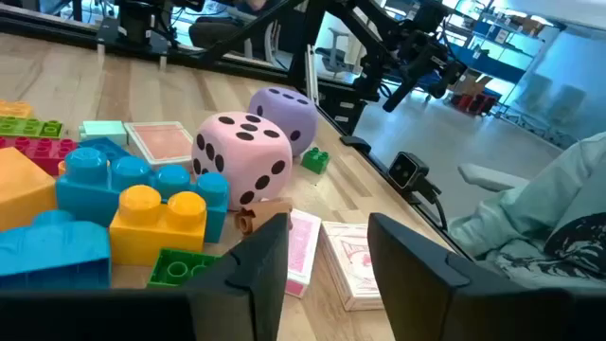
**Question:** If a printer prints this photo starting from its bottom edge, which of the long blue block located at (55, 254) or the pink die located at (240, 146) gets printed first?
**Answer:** the long blue block

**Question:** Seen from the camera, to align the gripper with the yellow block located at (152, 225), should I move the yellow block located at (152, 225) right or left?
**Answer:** right

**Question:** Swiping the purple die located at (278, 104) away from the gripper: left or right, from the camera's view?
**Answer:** left

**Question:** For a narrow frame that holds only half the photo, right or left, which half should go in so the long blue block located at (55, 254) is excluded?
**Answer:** right

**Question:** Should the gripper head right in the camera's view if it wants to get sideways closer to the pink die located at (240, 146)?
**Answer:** no

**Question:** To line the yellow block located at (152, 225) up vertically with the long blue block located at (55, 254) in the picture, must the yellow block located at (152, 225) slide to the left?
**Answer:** yes

